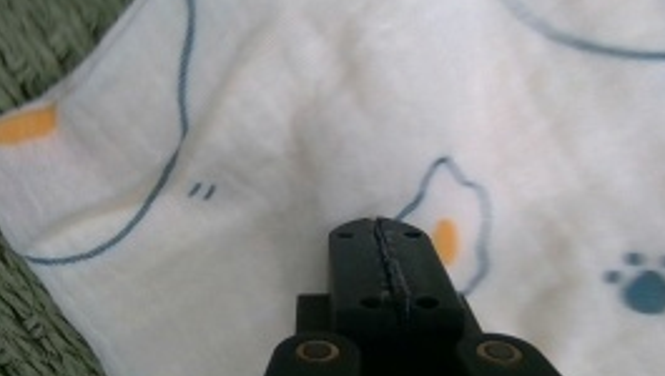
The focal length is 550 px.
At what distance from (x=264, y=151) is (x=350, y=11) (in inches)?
1.27

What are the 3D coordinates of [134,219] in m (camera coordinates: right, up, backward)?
(-0.041, -0.007, -0.113)

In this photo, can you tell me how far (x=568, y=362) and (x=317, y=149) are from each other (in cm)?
7.5

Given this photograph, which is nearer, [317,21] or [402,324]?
[402,324]

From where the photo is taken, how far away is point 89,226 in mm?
112

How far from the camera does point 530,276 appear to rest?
0.399ft

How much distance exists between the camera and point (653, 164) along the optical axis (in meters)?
0.115

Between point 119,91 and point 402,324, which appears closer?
point 402,324

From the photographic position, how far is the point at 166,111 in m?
0.109

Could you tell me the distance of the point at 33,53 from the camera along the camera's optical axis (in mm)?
126

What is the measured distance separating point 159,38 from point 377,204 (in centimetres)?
5.3

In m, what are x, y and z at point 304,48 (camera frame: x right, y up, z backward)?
(-0.005, 0.027, -0.109)

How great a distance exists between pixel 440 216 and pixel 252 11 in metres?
0.058

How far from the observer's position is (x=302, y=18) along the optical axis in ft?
0.355

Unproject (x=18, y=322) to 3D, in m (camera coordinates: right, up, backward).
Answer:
(-0.076, -0.033, -0.129)

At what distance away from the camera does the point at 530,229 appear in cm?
12.1

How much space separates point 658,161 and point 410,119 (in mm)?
53

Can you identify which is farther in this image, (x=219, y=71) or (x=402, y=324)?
(x=219, y=71)

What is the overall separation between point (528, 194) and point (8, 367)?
0.131m

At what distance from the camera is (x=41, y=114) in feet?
0.349

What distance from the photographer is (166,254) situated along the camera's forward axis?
116 mm
